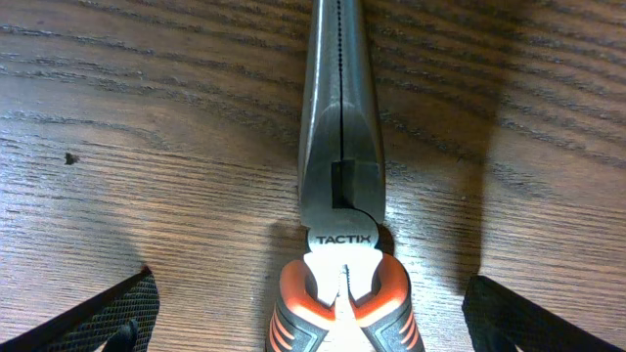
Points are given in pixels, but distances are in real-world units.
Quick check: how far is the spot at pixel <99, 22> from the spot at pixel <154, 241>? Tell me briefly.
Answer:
Close to 2.2 in.
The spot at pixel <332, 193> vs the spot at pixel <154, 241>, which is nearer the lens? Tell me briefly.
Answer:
That would be the spot at pixel <332, 193>.
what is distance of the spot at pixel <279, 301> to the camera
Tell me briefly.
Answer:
The depth is 3.3 in.
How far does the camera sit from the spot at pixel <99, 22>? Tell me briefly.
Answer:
It's roughly 2.5 in from the lens.
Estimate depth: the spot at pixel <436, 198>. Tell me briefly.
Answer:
Looks like 3.3 in.
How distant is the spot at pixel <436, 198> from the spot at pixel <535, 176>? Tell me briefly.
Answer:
I get 1.0 in.
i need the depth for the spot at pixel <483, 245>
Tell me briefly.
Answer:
About 3.6 in.
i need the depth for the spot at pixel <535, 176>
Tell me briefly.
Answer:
Depth: 3.2 in.
